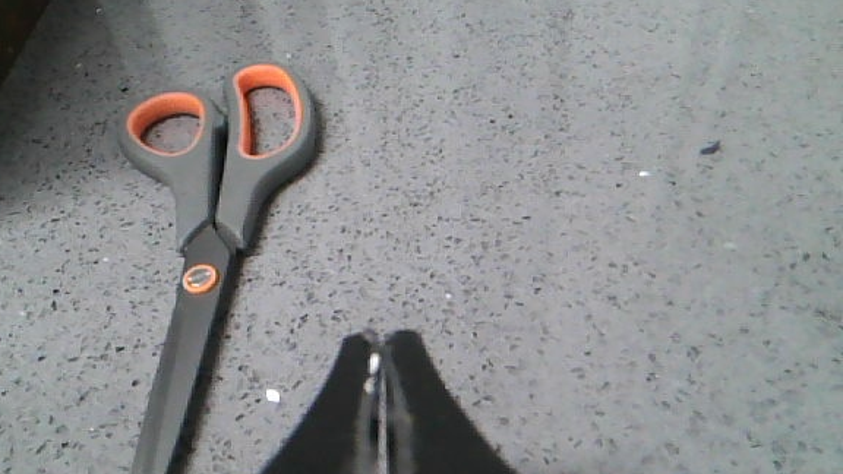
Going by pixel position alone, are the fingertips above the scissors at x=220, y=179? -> No
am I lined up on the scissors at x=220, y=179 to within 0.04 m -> No
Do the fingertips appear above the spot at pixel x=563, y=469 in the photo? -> Yes
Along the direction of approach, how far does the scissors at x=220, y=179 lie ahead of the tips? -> 0.15 m
